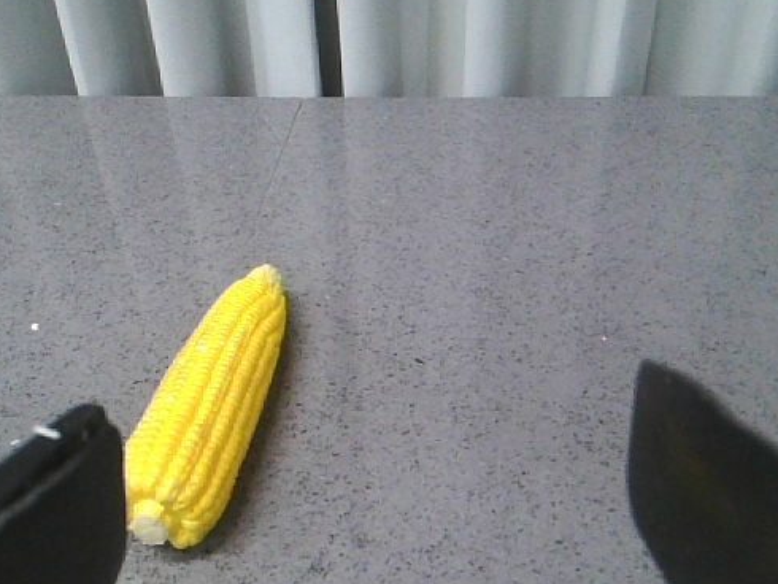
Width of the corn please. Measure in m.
0.048
